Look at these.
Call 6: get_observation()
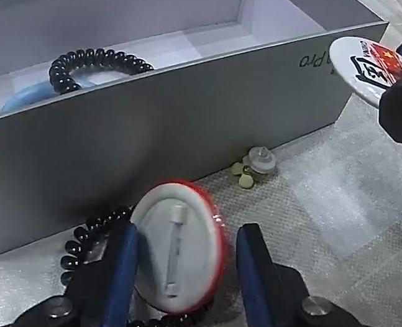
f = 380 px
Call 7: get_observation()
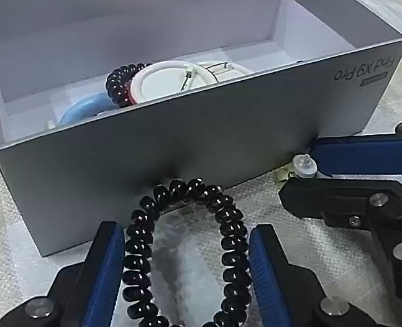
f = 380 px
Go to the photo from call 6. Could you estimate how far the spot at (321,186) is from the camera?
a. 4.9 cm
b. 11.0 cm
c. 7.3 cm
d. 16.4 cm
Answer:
d.
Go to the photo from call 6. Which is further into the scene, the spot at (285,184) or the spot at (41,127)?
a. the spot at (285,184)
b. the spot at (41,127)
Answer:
a.
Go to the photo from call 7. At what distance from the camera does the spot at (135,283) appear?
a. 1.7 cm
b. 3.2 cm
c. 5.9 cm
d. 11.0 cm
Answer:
d.
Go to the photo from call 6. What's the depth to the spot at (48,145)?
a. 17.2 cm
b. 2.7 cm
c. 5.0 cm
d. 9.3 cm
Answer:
d.
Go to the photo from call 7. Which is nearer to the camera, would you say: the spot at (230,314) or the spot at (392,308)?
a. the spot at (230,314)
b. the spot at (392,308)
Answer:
a.
